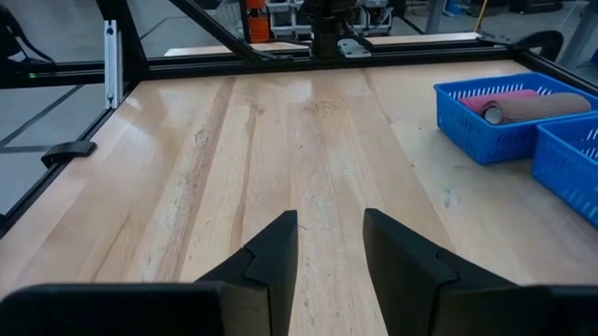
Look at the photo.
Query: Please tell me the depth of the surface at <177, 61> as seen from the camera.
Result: Approximately 23.7 inches.
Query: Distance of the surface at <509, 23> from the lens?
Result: Approximately 128.3 inches.
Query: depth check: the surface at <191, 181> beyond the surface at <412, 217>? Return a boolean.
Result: True
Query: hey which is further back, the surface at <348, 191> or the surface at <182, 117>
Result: The surface at <182, 117>.
